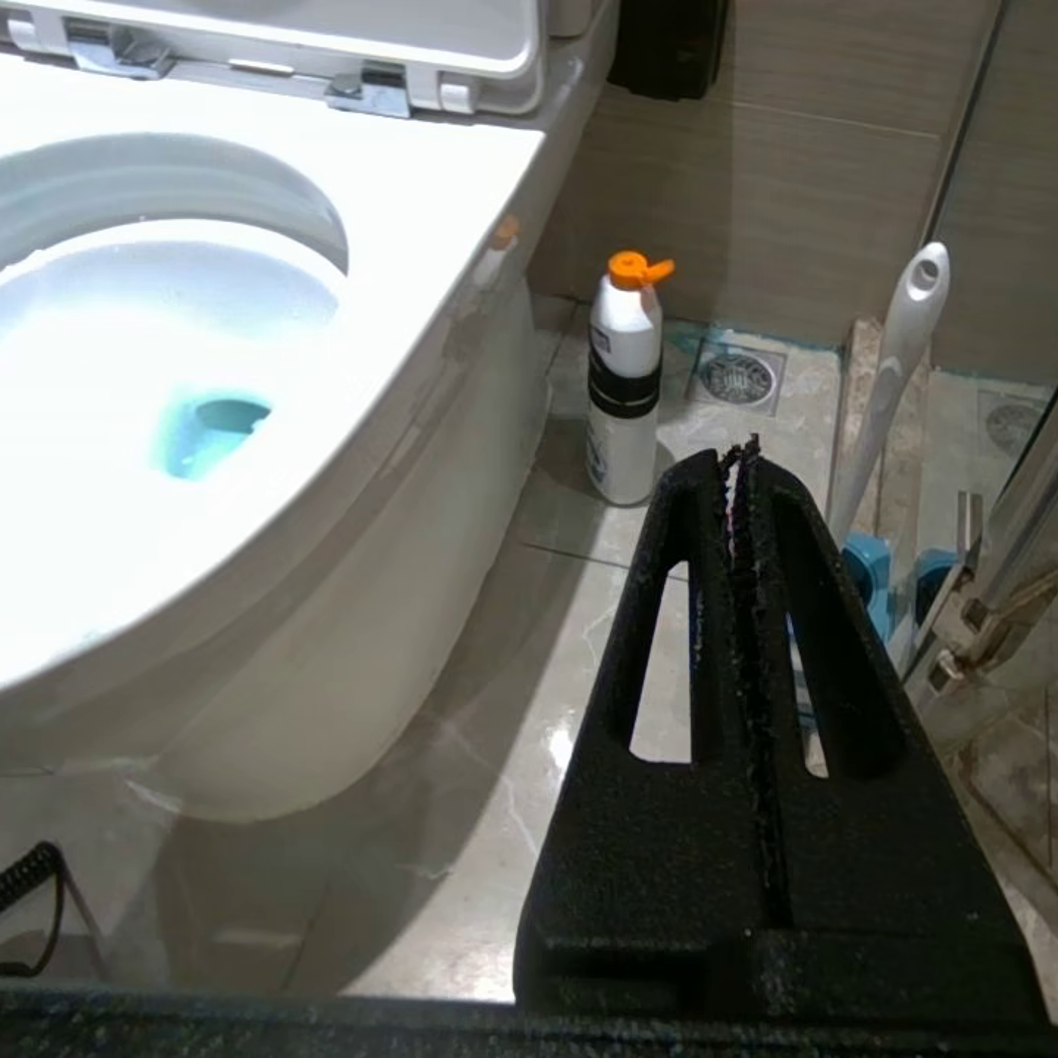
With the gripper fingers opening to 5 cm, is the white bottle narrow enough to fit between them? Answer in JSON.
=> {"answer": false}
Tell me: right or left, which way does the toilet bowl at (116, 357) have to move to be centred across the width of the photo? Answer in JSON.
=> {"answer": "right"}
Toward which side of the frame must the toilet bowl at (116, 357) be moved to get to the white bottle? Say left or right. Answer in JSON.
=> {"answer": "right"}
